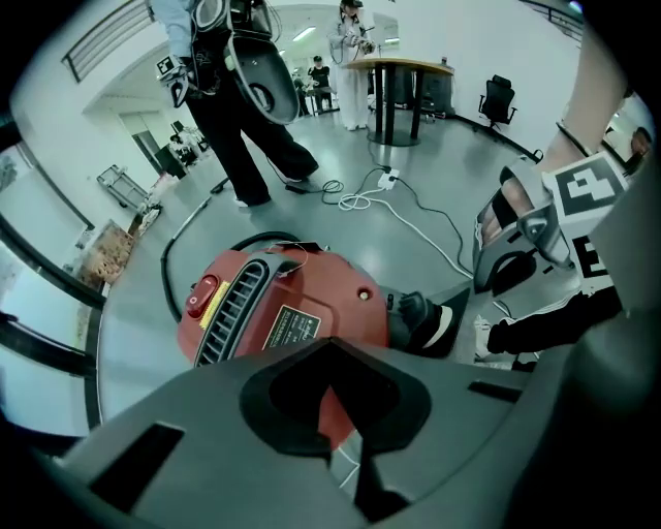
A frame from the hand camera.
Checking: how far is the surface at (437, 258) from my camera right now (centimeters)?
61.2 centimeters.
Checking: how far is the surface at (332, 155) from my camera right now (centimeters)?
124.2 centimeters.
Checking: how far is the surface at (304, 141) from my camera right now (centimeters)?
159.1 centimeters.
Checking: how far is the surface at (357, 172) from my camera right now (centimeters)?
103.5 centimeters.
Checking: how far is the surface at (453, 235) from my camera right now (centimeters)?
66.0 centimeters.
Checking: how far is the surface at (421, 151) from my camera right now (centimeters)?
114.6 centimeters.
